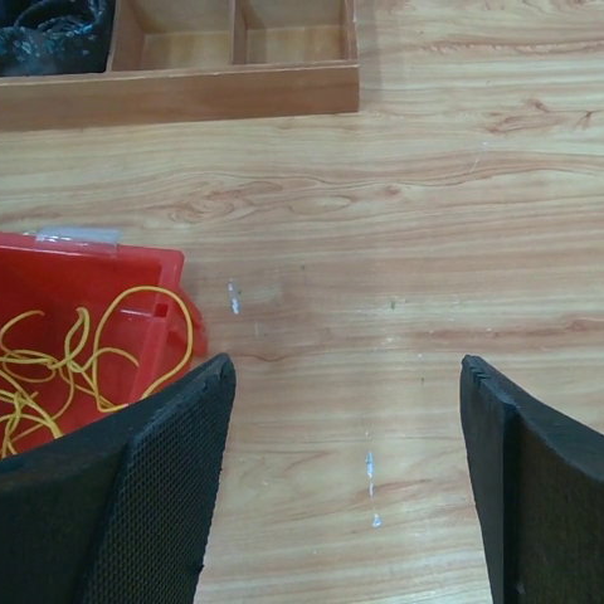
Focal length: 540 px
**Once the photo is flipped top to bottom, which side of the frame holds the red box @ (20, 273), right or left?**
left

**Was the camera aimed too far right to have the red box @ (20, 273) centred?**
yes

